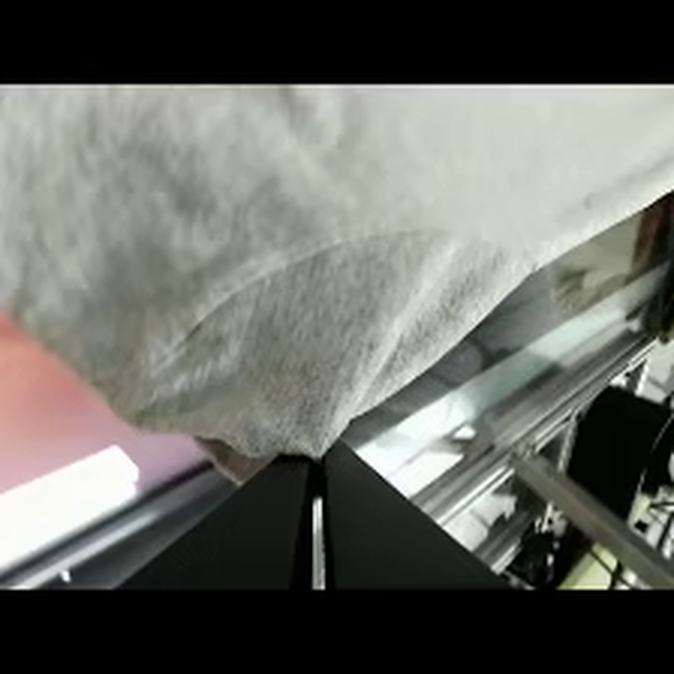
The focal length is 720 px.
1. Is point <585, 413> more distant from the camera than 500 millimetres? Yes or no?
yes
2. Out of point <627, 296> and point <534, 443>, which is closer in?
point <534, 443>
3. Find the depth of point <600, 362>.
772 millimetres
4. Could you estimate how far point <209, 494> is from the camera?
345 millimetres
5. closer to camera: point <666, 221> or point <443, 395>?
point <443, 395>
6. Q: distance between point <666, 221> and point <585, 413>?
228 millimetres
